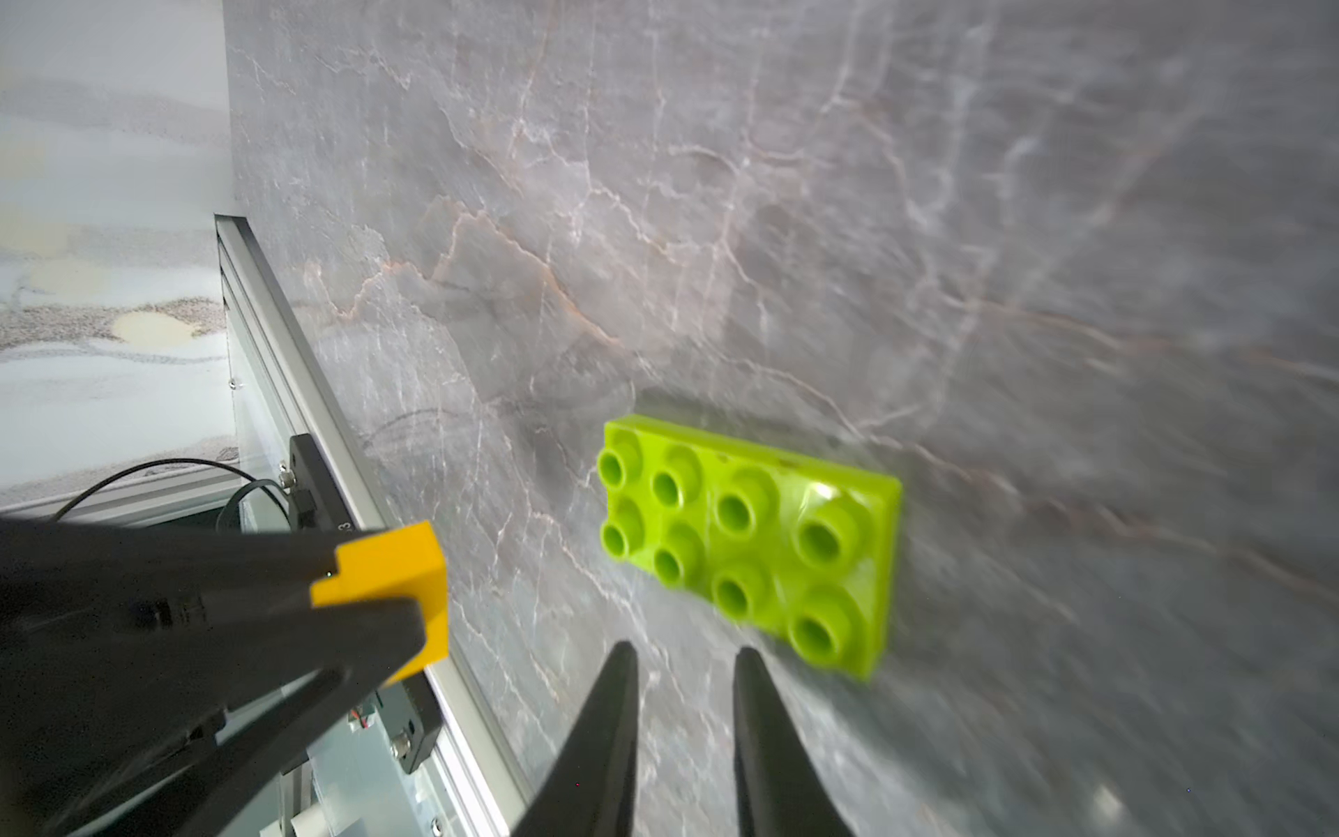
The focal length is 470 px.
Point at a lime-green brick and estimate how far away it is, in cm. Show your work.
Location: (753, 545)
Endpoints: (608, 513), (892, 582)
Size in the image = √((892 - 608)² + (582 - 513)²) = 292 px
True size ≈ 5.9 cm
Depth = focal length · true size / size in the image = 470 · 5.9 / 292 = 9.5 cm
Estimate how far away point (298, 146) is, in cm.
23.5
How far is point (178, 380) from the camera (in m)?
0.48
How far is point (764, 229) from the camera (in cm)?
8.5
